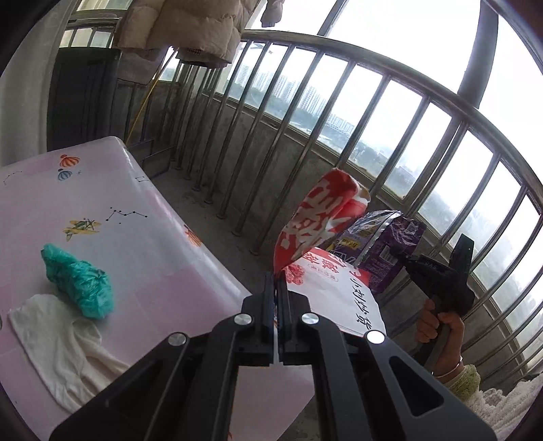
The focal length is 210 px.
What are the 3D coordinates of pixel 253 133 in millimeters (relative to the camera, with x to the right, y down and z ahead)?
(-79, -424, 862)

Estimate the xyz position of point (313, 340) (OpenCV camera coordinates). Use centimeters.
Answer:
(1.6, 4.2, 6.8)

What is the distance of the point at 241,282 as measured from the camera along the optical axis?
85.8 centimetres

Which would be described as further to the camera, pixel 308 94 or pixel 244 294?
pixel 308 94

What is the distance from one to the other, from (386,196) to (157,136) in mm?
1583

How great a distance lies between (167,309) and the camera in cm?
21.0

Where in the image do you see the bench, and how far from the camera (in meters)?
(143, 237), 0.270 meters

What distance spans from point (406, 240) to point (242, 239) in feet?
2.814

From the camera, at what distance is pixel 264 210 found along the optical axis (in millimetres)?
1068

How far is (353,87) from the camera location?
597mm

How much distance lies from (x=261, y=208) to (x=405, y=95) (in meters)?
0.853

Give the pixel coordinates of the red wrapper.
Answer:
(318, 220)

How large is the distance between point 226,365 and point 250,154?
3.430 feet

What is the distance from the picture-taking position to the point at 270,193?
1.020 m

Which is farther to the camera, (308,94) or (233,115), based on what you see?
(233,115)

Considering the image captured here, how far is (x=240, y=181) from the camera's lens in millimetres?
1088

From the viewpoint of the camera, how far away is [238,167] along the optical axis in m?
0.965

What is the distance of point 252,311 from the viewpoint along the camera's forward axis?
0.086 metres

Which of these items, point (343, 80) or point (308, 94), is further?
point (308, 94)
